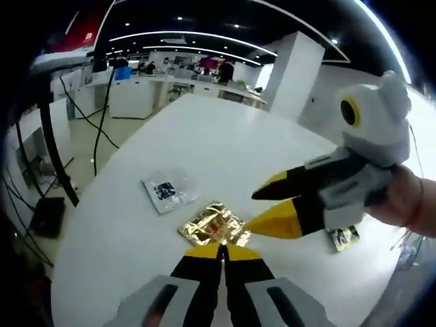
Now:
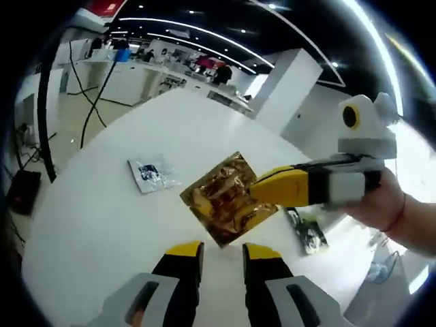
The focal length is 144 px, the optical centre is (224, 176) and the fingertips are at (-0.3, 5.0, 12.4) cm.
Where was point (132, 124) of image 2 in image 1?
[142, 141]
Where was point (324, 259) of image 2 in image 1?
[353, 253]
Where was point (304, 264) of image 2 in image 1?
[333, 261]
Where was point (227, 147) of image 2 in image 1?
[244, 145]
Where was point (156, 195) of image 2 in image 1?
[174, 214]
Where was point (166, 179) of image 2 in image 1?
[184, 194]
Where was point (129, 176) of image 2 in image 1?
[145, 197]
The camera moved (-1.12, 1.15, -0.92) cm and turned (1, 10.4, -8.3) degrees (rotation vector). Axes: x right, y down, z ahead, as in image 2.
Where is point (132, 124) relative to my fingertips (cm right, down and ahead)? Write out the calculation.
Match in image 1: (142, 141)
Lens distortion: too large to triangulate
Estimated depth: about 22.9 cm
Right of the camera: about -18.1 cm
Down from the camera: about -10.4 cm
Offset = (right, down, depth) - fingertips = (-18.1, -10.4, 22.9) - (-0.3, 5.0, 12.4) = (-17.8, -15.4, 10.5) cm
If I closed now, would that point be between the fingertips? no
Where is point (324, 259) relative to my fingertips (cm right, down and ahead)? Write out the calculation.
Match in image 1: (353, 253)
Lens distortion: too large to triangulate
Estimated depth: about 19.8 cm
Right of the camera: about 20.0 cm
Down from the camera: about 16.6 cm
Offset = (right, down, depth) - fingertips = (20.0, 16.6, 19.8) - (-0.3, 5.0, 12.4) = (20.3, 11.6, 7.4) cm
If I closed now, would that point be between the fingertips? no
